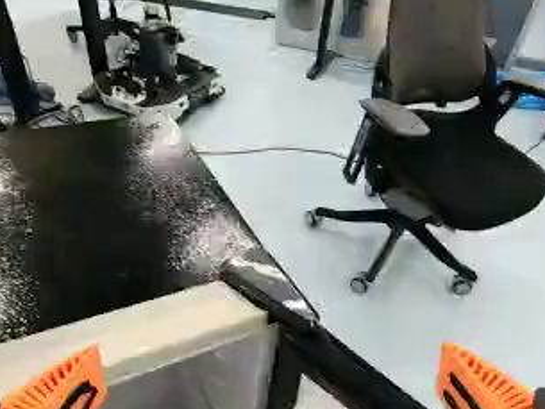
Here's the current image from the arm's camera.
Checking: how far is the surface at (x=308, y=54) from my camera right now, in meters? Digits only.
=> 3.53
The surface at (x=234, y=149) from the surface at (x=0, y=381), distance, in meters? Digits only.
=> 1.98
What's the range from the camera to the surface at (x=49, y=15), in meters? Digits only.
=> 3.67
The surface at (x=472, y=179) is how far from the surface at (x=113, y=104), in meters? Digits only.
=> 1.86
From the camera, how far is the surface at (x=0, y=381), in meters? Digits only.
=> 0.27
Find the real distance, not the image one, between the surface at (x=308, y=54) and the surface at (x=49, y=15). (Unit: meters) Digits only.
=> 2.13
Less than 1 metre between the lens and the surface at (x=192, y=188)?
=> Yes.
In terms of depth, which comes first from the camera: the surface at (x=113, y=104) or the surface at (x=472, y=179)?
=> surface at (x=472, y=179)
